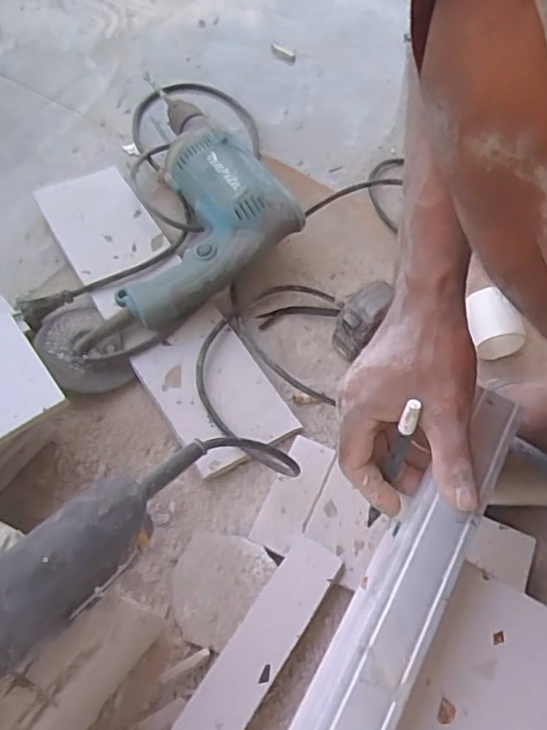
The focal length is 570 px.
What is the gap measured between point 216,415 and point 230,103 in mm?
478

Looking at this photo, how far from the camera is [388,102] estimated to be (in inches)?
30.40

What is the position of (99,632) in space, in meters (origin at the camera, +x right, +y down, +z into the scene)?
(-0.104, 0.159, 0.338)

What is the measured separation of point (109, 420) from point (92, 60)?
55.4 cm

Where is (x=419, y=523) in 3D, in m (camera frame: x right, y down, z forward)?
(0.085, 0.092, 0.329)

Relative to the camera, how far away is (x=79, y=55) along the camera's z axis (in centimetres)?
78.7

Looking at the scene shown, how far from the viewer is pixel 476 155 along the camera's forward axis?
20.6cm

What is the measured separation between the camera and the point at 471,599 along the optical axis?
34.2 centimetres

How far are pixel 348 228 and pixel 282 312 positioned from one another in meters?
0.145

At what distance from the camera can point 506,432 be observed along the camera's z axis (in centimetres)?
36.0

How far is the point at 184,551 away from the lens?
44.5 centimetres

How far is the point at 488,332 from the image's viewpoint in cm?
52.2

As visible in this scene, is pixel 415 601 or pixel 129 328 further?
pixel 129 328

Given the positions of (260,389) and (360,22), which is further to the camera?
(360,22)

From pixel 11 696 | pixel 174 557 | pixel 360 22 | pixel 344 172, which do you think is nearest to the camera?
pixel 11 696

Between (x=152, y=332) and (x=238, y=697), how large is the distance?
0.309 m

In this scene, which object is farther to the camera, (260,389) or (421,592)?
(260,389)

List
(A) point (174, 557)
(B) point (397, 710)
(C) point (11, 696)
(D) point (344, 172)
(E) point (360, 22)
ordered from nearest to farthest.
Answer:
(B) point (397, 710), (C) point (11, 696), (A) point (174, 557), (D) point (344, 172), (E) point (360, 22)

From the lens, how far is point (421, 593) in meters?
0.310

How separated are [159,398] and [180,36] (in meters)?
0.604

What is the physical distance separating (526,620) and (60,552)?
27.2 centimetres

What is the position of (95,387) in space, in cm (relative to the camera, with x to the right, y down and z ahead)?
(-16.0, 2.0, 51.2)

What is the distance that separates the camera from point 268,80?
2.631 feet
